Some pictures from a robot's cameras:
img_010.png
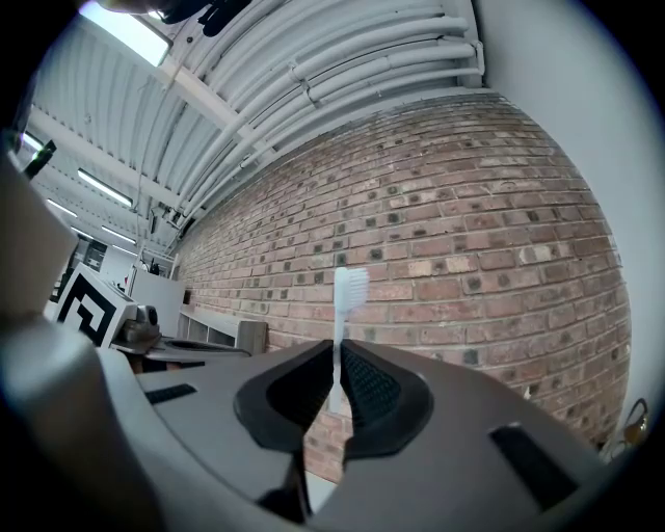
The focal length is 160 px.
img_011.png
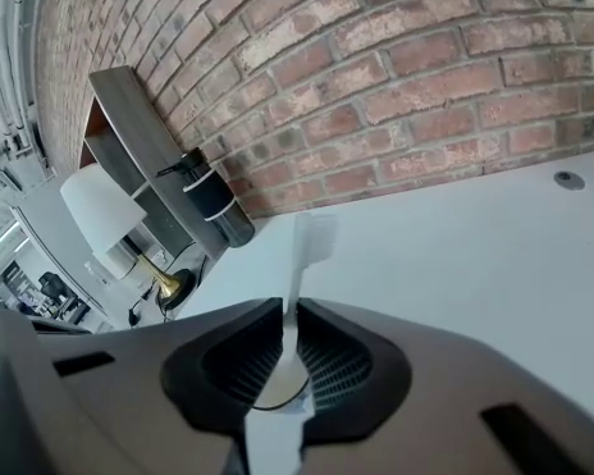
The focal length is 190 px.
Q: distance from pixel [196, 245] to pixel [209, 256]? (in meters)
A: 0.151 metres
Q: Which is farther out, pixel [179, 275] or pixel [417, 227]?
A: pixel [179, 275]
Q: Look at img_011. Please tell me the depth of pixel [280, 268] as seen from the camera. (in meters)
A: 0.363 metres
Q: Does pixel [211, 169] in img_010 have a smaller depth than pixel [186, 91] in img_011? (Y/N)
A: N
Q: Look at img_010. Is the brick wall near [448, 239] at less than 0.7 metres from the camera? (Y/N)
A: Y
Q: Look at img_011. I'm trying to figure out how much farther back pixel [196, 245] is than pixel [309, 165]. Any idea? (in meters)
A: 0.260 metres
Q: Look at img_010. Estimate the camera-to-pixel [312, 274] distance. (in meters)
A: 0.556 metres
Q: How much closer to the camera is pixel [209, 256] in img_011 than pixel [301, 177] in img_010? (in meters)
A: 0.283 metres
